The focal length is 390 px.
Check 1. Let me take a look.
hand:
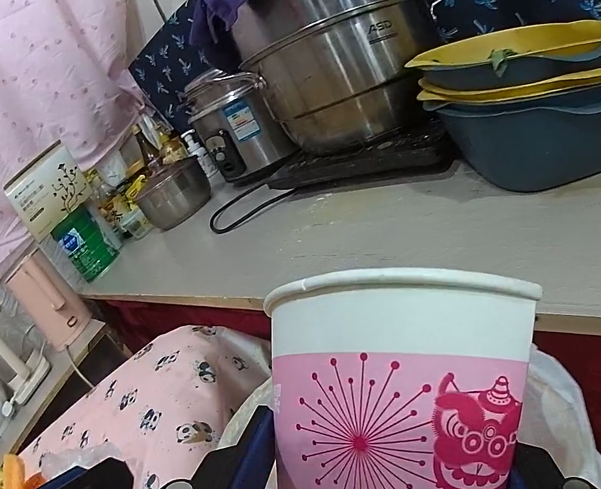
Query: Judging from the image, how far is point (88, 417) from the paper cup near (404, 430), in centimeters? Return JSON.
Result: {"result_cm": 51.4}
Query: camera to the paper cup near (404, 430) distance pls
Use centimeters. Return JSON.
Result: {"result_cm": 7.7}
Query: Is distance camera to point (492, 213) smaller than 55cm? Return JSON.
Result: {"result": true}
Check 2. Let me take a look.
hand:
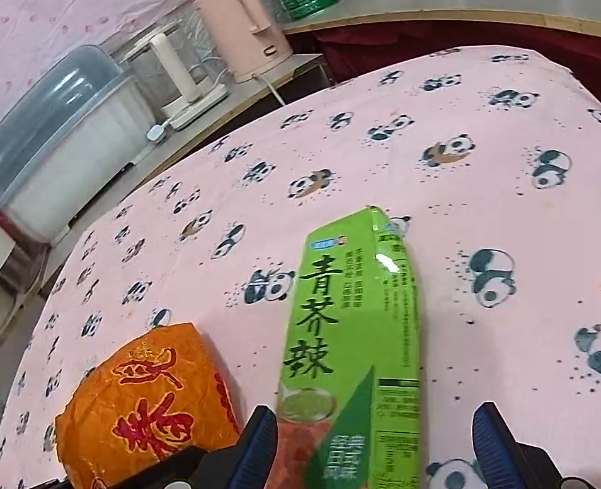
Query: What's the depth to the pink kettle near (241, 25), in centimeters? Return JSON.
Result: {"result_cm": 72.7}
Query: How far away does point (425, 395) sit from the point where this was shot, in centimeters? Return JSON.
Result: {"result_cm": 13.4}
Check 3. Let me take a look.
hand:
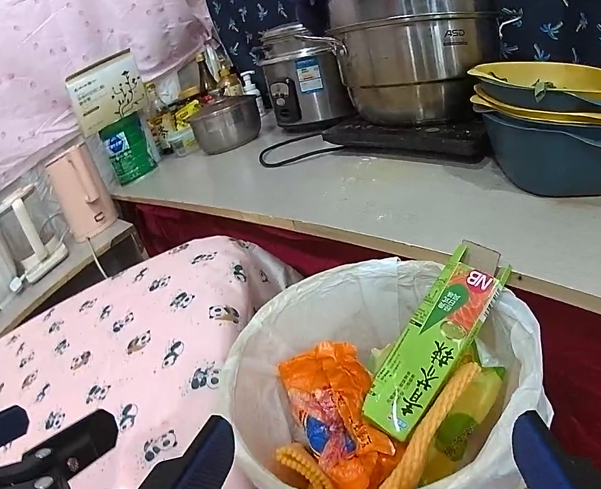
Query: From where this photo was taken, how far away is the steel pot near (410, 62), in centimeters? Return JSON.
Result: {"result_cm": 50.9}
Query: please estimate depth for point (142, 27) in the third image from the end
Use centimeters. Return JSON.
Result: {"result_cm": 118.5}
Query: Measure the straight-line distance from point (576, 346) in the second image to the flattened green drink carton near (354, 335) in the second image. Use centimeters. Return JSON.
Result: {"result_cm": 8.6}
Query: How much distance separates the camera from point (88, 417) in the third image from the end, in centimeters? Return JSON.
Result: {"result_cm": 43.9}
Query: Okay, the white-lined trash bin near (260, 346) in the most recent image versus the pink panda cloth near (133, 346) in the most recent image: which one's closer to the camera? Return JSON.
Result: {"result": "white-lined trash bin"}
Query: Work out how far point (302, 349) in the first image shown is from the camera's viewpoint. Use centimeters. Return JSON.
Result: {"result_cm": 9.7}
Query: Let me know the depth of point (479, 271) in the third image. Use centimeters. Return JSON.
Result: {"result_cm": 28.6}
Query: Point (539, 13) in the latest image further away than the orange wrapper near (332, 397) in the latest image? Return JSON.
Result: {"result": true}
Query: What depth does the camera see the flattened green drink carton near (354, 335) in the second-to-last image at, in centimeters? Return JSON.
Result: {"result_cm": 14.8}
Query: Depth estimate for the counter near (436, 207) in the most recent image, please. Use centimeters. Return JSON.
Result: {"result_cm": 42.2}
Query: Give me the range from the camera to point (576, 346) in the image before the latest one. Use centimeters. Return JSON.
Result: {"result_cm": 11.3}
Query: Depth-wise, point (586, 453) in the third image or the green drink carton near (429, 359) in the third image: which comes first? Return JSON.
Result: {"result": "green drink carton near (429, 359) in the third image"}
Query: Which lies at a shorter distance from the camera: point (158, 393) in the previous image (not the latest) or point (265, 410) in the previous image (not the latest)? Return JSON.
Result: {"result": "point (265, 410) in the previous image (not the latest)"}
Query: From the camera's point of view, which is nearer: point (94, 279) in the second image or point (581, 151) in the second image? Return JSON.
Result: {"result": "point (581, 151) in the second image"}
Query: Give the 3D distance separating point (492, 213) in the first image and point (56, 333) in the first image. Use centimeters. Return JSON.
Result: {"result_cm": 98.3}
